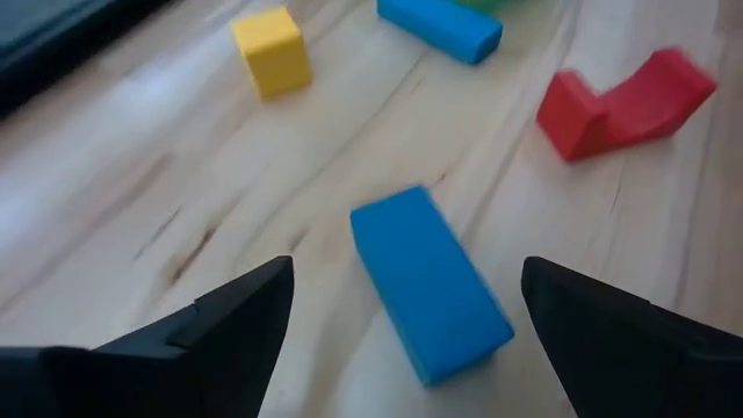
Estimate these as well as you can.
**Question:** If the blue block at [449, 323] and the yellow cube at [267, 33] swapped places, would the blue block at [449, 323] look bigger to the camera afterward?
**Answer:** no

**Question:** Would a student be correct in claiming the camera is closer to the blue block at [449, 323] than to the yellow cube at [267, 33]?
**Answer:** yes

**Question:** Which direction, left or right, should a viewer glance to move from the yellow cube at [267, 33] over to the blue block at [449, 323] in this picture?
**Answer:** right

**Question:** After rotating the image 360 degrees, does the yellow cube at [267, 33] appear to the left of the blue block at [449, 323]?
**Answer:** yes

